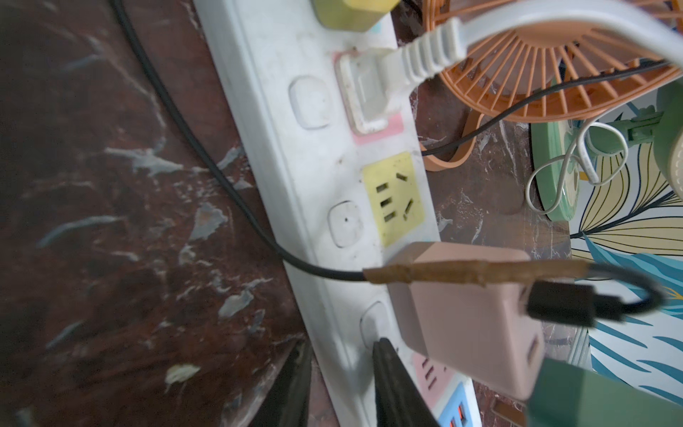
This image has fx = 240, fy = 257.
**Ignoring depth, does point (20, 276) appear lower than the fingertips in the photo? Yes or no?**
No.

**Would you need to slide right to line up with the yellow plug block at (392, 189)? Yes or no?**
Yes.

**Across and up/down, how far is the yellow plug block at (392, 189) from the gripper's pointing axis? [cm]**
2.3 centimeters to the right, 4.8 centimeters up.

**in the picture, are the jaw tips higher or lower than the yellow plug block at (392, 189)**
Lower.

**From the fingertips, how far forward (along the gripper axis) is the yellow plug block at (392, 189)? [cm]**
3.9 centimeters.

